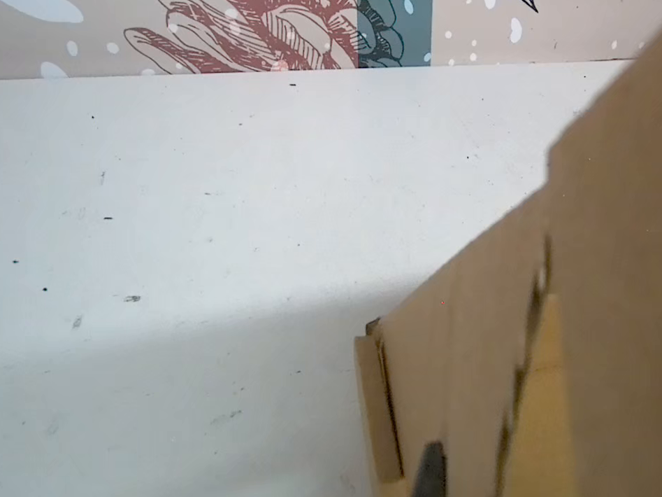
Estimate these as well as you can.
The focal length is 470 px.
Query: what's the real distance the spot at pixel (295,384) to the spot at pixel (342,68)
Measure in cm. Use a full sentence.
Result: The actual distance between the spot at pixel (295,384) and the spot at pixel (342,68) is close to 38.2 cm.
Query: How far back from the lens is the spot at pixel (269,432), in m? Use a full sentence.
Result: From where the picture was taken, the spot at pixel (269,432) is about 0.223 m away.
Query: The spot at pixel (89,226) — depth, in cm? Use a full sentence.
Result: The spot at pixel (89,226) sits 32.1 cm from the camera.
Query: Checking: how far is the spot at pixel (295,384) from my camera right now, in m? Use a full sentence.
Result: The spot at pixel (295,384) lies at roughly 0.238 m from the camera.
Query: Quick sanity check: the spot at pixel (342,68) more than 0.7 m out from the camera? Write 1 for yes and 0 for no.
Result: 0
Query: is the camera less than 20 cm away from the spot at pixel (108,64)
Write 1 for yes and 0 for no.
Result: 0
